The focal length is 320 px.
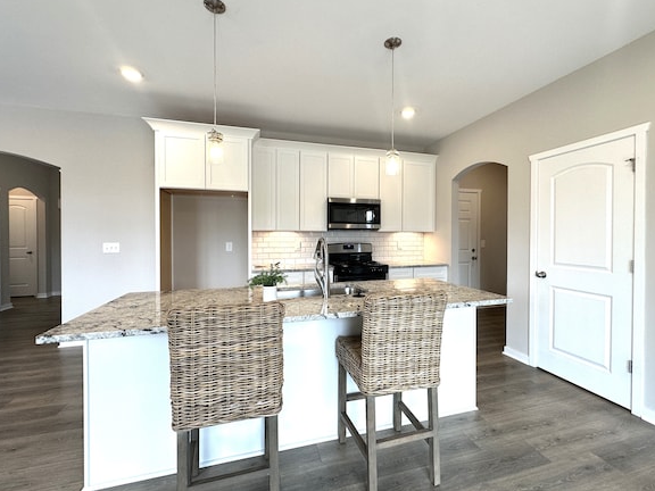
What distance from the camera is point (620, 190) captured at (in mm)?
2301

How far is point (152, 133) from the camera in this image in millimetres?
3843

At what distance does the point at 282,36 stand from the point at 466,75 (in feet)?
5.30

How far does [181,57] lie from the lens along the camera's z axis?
2.50 m

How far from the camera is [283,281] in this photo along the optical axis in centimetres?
209

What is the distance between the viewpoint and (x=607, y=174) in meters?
2.38

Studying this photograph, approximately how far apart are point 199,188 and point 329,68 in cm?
186

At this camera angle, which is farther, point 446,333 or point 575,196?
point 575,196

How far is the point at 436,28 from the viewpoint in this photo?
2.09m

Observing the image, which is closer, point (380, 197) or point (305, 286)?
point (305, 286)

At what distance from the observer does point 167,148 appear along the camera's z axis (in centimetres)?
339

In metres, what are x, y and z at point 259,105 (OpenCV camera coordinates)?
(-0.73, -1.53, 3.43)

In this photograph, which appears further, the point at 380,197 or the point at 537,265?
the point at 380,197

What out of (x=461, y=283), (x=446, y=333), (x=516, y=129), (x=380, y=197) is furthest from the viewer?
(x=461, y=283)

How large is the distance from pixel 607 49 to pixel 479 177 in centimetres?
348

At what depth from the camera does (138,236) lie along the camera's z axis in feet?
12.8

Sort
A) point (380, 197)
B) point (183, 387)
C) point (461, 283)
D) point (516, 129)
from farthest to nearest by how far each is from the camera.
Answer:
point (461, 283), point (380, 197), point (516, 129), point (183, 387)

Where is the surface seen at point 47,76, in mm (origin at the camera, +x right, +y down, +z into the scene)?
(-2460, -1489, 2850)

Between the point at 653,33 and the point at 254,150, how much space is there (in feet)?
12.0

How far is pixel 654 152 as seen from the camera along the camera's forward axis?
6.86 feet

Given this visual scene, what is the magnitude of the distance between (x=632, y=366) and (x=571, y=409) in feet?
1.77

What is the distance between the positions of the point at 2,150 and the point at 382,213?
444 cm

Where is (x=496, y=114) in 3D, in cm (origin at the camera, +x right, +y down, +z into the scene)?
(190, -148, 346)
